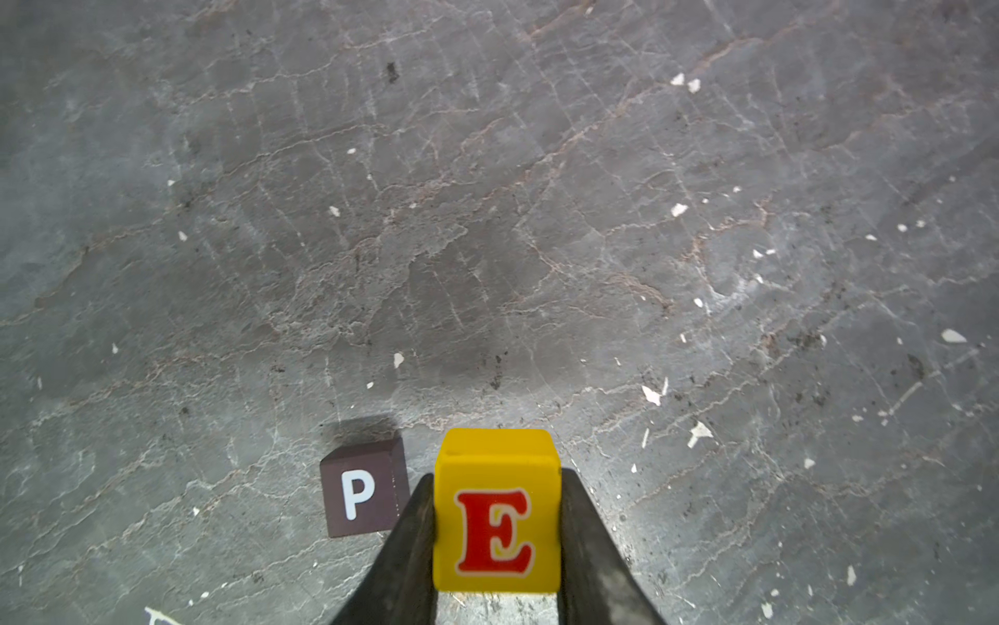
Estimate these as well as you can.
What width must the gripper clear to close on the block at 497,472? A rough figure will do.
About 0.03 m.
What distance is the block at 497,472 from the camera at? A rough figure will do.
About 0.08 m.
